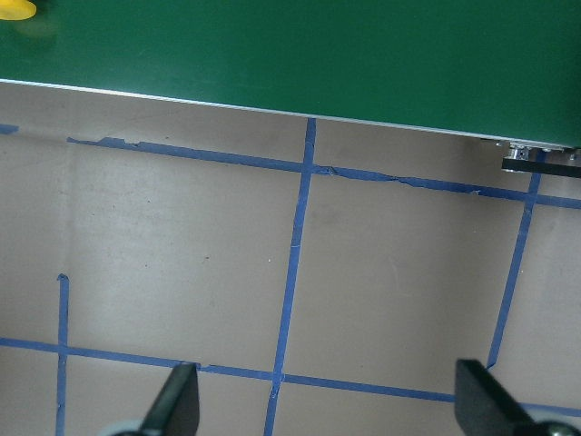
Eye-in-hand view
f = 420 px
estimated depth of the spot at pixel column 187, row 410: 130 mm
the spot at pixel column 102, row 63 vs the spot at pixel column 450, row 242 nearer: the spot at pixel column 102, row 63
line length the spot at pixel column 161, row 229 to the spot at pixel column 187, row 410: 339 mm
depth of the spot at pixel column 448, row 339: 465 mm
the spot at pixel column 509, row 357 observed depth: 468 mm
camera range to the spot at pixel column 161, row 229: 448 mm
